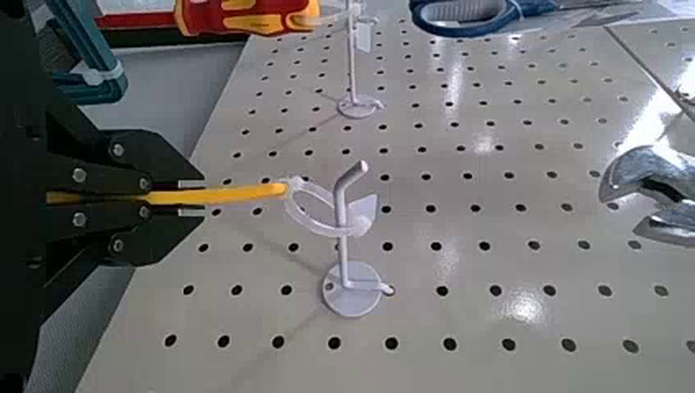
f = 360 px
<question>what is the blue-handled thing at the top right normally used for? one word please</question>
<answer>cutting</answer>
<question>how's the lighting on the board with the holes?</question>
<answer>bright, with some shiny glare spots</answer>
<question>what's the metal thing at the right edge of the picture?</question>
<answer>looks like a wrench head</answer>
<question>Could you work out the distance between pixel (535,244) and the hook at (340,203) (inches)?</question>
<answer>6</answer>
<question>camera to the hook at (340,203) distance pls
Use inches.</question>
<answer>5</answer>
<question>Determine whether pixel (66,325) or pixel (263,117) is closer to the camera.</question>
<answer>pixel (66,325)</answer>
